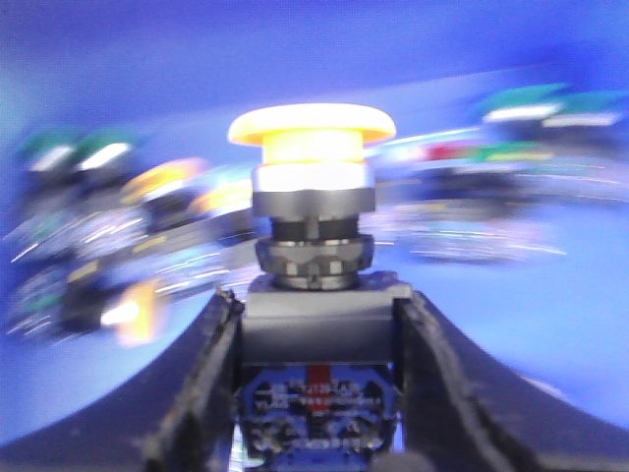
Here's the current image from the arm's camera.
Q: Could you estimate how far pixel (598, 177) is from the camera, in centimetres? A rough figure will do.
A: The camera sees pixel (598, 177) at a depth of 31 centimetres.
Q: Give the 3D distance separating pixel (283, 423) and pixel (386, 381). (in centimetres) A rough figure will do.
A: A string stretched from pixel (283, 423) to pixel (386, 381) would measure 2 centimetres.
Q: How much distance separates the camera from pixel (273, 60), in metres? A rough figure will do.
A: Pixel (273, 60) lies at roughly 0.30 metres from the camera.
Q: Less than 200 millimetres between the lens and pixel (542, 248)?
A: no
